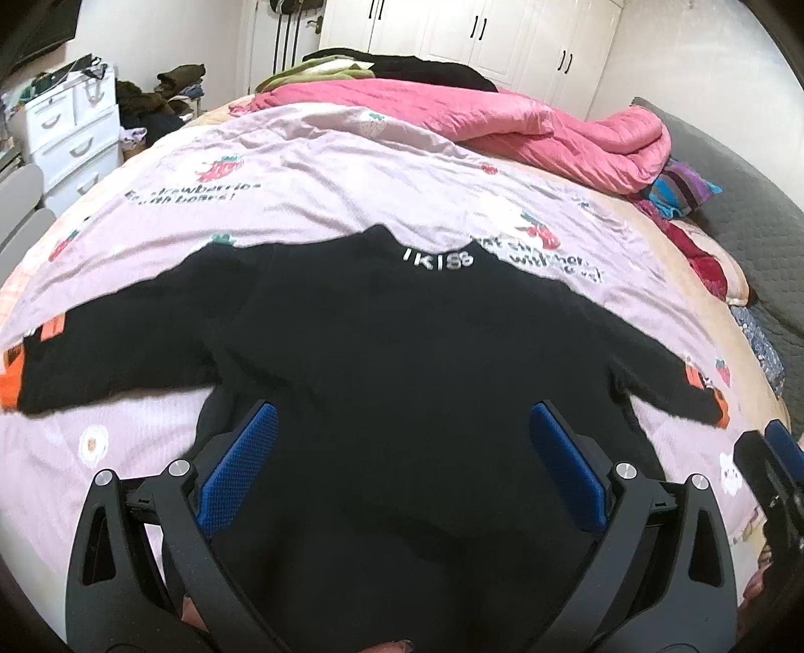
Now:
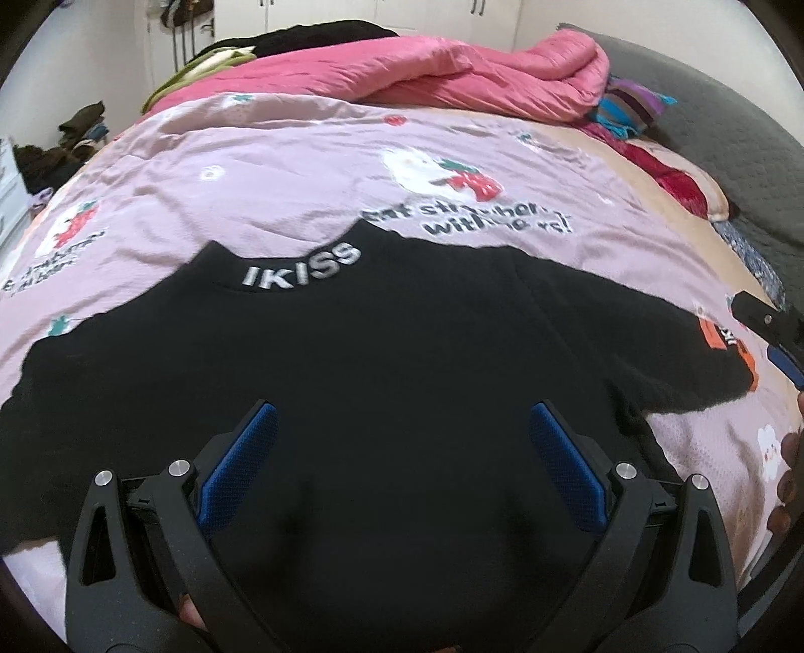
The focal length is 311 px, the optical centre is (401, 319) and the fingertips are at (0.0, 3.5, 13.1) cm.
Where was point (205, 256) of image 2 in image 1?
[374, 231]
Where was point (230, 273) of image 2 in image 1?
[395, 247]
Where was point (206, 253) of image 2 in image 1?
[375, 230]
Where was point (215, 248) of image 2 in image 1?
[381, 229]
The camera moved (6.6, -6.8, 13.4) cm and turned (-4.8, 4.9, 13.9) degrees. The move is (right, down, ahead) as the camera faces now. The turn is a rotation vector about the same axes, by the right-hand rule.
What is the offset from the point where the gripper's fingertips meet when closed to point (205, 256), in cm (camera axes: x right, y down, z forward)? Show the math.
In image 1: (374, 231)
Lens distortion: too large to triangulate
Estimated depth: about 20.3 cm
Right of the camera: about -15.3 cm
Down from the camera: about -4.9 cm
Offset = (right, down, depth) - fingertips = (-15.3, -4.9, 20.3) - (0.0, 3.5, 13.1) = (-15.3, -8.4, 7.2) cm
Between the fingers? no
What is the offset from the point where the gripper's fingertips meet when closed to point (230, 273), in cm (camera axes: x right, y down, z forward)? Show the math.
In image 1: (395, 247)
Lens distortion: too large to triangulate
Estimated depth: about 20.6 cm
Right of the camera: about -12.8 cm
Down from the camera: about -3.5 cm
Offset = (right, down, depth) - fingertips = (-12.8, -3.5, 20.6) - (0.0, 3.5, 13.1) = (-12.8, -7.0, 7.5) cm
Between the fingers? no
